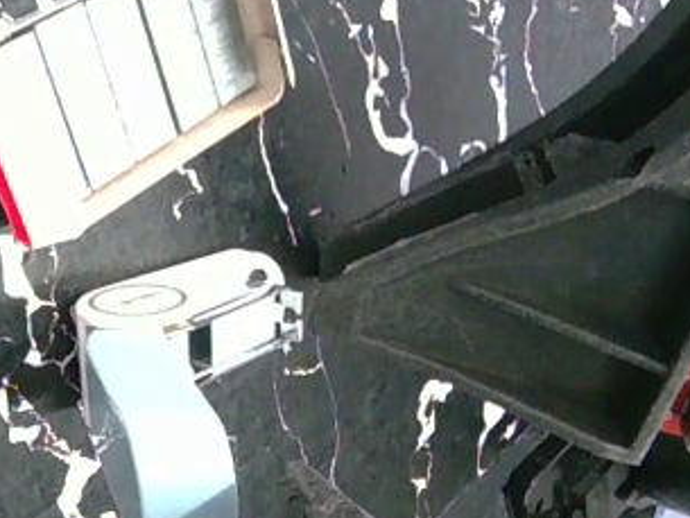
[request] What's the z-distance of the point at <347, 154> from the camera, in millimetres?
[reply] 272 mm
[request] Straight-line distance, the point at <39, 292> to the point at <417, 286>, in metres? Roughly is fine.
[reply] 0.09 m
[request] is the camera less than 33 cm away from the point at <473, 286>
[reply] yes
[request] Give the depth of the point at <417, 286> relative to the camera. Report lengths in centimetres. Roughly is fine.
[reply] 23 cm
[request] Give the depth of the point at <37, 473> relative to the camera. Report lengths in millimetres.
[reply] 205 mm
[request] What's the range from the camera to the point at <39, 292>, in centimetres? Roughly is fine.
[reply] 20 cm
